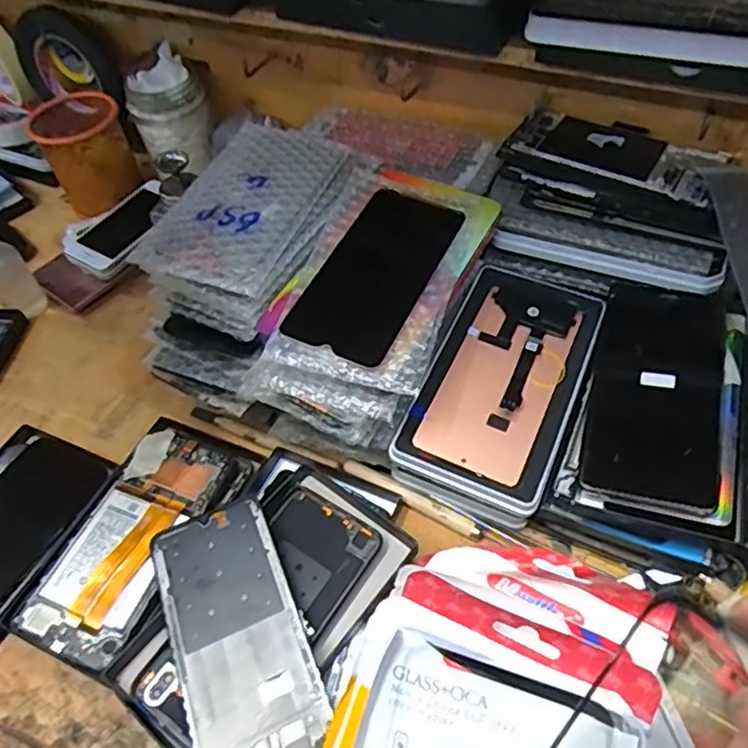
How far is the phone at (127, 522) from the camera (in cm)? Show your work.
Edges: (209, 438), (53, 655)
Actual span across the view ≈ 18.4 cm
Apparent span = √((209 - 53)² + (655 - 438)²) = 267 px
Focal length ≈ 630 px
Distance = focal length × actual span / apparent span = 630 × 18.4 / 267 = 43.4 cm
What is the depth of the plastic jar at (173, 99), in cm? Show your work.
Edges: (149, 64), (201, 171)
Actual span across the view ≈ 11.8 cm
Apparent span = √((201 - 149)² + (171 - 64)²) = 119 px
Distance = focal length × actual span / apparent span = 630 × 11.8 / 119 = 62.5 cm
